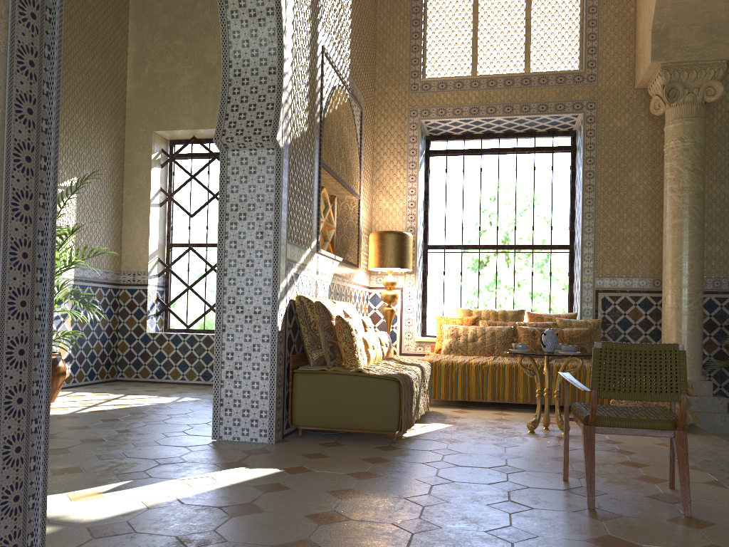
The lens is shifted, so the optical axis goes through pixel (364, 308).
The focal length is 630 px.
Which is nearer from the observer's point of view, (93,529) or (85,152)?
(93,529)

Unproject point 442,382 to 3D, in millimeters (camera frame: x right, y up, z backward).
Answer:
(1222, -1150, -9882)

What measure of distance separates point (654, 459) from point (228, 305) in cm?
465

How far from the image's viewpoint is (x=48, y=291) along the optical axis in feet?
10.5

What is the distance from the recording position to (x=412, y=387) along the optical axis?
721cm

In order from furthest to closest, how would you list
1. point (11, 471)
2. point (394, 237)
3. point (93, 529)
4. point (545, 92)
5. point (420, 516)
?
point (545, 92) > point (394, 237) > point (420, 516) > point (93, 529) > point (11, 471)

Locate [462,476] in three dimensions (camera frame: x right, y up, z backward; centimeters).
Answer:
(84, -144, -542)

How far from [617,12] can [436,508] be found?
9798 mm

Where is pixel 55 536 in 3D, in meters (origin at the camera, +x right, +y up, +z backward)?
(-1.81, -1.34, -3.70)

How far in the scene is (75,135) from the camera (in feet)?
36.6

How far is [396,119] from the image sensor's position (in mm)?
11494

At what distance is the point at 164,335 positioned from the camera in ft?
40.4

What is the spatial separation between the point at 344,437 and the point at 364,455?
3.10 feet

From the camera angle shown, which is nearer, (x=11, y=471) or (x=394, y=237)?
(x=11, y=471)

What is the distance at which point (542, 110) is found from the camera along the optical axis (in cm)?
1097

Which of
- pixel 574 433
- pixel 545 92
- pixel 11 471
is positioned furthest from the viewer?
pixel 545 92

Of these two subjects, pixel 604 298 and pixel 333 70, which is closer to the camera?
pixel 333 70

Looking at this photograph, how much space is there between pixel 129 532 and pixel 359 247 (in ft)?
23.5

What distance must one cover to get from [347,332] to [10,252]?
169 inches

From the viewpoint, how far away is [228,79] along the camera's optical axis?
6.75m

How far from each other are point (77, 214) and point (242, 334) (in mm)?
6271

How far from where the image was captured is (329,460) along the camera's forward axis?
19.4 feet

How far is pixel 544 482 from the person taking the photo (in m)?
5.26
